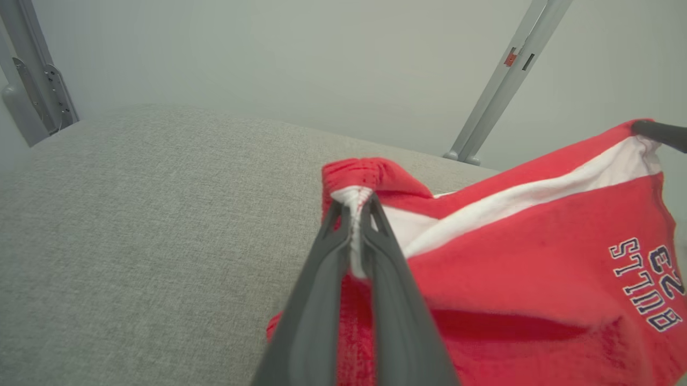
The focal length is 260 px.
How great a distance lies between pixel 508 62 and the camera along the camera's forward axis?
54.3 centimetres

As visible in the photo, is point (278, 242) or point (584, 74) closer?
point (278, 242)

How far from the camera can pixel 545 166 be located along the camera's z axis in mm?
192

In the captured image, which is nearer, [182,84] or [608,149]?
[608,149]

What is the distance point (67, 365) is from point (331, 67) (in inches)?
22.47

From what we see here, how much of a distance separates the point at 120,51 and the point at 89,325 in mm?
656

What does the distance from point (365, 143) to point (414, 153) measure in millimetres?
70

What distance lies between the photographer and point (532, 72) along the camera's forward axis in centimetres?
55.1

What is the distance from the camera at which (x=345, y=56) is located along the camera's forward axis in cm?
54.7

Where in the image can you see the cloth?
(537, 258)

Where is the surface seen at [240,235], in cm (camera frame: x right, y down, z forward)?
(-7.3, 3.6, 18.8)

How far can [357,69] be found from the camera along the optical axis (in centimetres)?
56.2

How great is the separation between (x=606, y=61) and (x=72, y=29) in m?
1.140

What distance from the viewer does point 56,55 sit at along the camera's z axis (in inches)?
21.67

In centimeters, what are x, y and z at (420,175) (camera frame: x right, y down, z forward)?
(9.2, -1.1, 30.7)

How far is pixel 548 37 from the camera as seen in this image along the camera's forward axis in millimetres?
507

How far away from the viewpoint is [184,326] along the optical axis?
13.8cm

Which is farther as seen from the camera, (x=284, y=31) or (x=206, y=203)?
(x=284, y=31)
